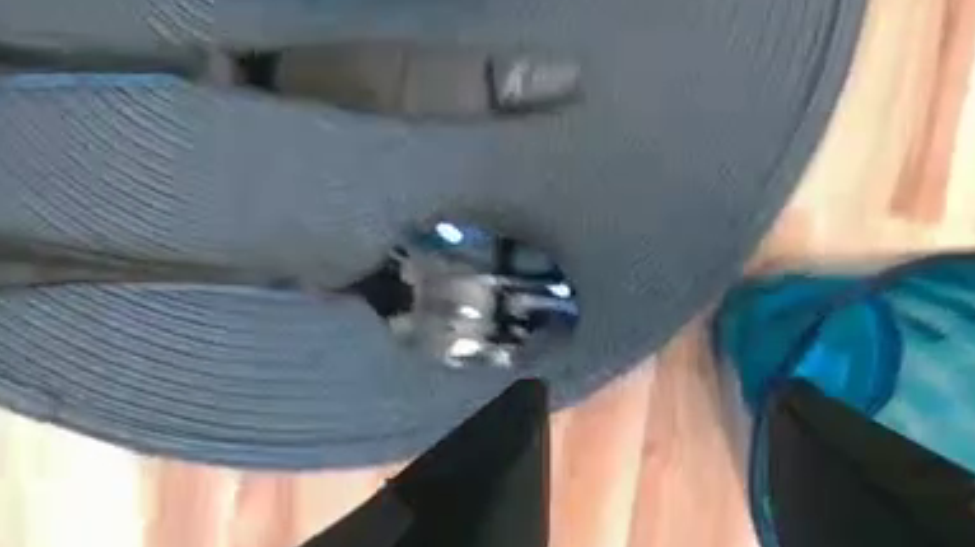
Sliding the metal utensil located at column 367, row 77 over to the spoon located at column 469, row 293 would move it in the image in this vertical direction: down.
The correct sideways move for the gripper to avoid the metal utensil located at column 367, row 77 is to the right.
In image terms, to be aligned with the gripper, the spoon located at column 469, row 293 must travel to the right.
